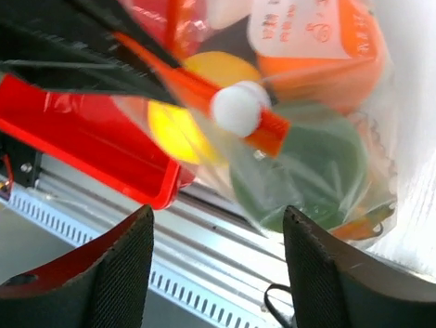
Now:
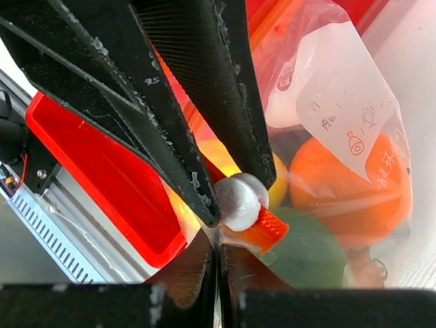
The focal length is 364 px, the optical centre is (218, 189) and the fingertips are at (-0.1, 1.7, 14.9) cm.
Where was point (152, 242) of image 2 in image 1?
[148, 189]
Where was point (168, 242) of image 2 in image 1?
[160, 182]
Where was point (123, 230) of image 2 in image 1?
[116, 187]
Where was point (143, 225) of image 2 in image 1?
[135, 177]
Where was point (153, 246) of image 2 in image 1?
[149, 192]
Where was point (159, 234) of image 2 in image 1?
[151, 179]
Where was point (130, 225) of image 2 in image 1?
[122, 181]
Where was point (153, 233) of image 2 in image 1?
[146, 180]
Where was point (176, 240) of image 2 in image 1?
[167, 177]
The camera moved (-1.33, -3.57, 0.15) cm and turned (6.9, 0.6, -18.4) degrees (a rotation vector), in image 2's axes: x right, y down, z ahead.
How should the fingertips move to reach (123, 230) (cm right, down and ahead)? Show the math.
In image 1: (116, 187)
Lens distortion: small
Corrected for the turn = (116, 187) rotated by (-6.9, -0.6, 18.4) degrees = (111, 197)
Disparity in y = 197 - 230 = -33 px
Pixels from centre = 197 - 189 = 8 px
Depth = (focal length * move down - pixels from centre * move ahead) / disparity = (364 * (-3.57) - 8 * 0.15) / (-33) = (-1299.48 - 1.2) / (-33) = -1300.68 / (-33) = 39.4 cm
Right of the camera = (x - centre x) * depth / focal length = (123 - 218) * 39.4 / 364 = -10.3 cm
Down from the camera = (y - centre y) * depth / focal length = (230 - 189) * 39.4 / 364 = 4.4 cm
From the fingertips = (right, down, depth) - fingertips = (-10.3, 4.4, 39.4) - (-0.1, 1.7, 14.9) = (-10.2, 2.7, 24.5) cm
If I closed now, would that point be between the fingertips? no
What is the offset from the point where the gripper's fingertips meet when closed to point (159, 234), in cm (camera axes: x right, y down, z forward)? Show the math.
In image 1: (151, 179)
Lens distortion: small
Corrected for the turn = (151, 179) rotated by (-6.9, -0.6, 18.4) degrees = (147, 201)
Disparity in y = 201 - 234 = -33 px
Pixels from centre = 201 - 189 = 12 px
Depth = (focal length * move down - pixels from centre * move ahead) / disparity = (364 * (-3.57) - 12 * 0.15) / (-33) = (-1299.48 - 1.8) / (-33) = -1301.28 / (-33) = 39.4 cm
Right of the camera = (x - centre x) * depth / focal length = (159 - 218) * 39.4 / 364 = -6.4 cm
Down from the camera = (y - centre y) * depth / focal length = (234 - 189) * 39.4 / 364 = 4.9 cm
From the fingertips = (right, down, depth) - fingertips = (-6.4, 4.9, 39.4) - (-0.1, 1.7, 14.9) = (-6.3, 3.2, 24.5) cm
If I closed now, would that point be between the fingertips? no
